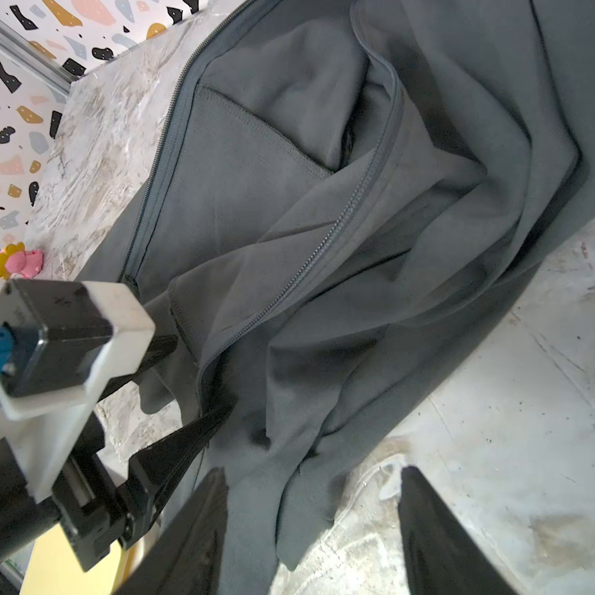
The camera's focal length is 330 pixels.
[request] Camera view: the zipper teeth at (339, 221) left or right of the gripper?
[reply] right
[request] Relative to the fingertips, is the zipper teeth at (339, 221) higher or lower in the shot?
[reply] higher
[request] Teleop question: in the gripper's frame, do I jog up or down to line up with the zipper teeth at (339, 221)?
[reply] up
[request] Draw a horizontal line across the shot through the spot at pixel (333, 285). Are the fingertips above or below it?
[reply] below
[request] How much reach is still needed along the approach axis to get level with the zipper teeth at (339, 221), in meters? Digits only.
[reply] 0.093
